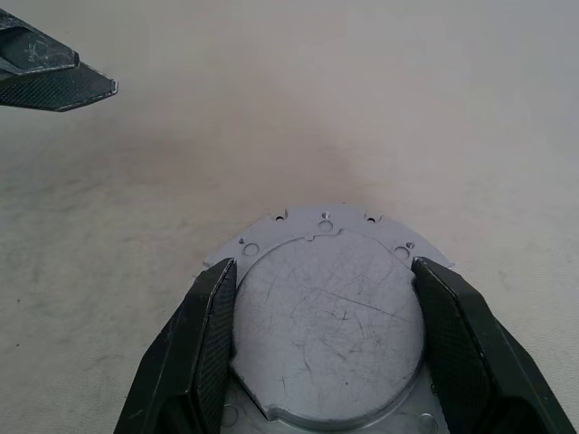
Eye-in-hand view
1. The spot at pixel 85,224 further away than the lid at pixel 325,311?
yes
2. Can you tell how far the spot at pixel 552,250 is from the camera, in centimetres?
14.3
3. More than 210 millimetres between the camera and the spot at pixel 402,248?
no
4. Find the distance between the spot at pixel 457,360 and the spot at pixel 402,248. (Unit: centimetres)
4.1
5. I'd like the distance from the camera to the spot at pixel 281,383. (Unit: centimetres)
8.2
